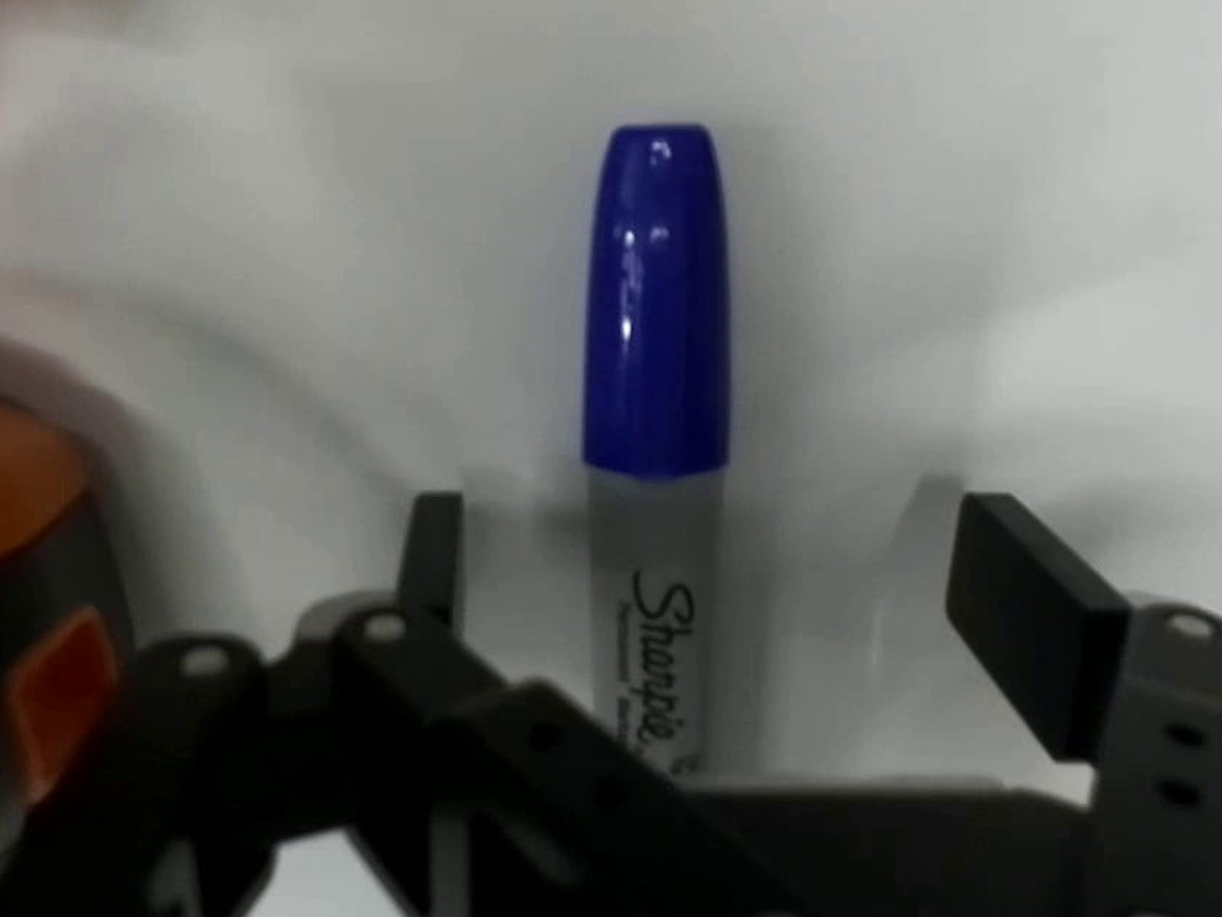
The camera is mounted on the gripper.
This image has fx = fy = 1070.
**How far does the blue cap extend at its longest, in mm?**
47 mm.

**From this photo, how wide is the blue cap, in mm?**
18 mm.

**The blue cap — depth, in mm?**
142 mm.

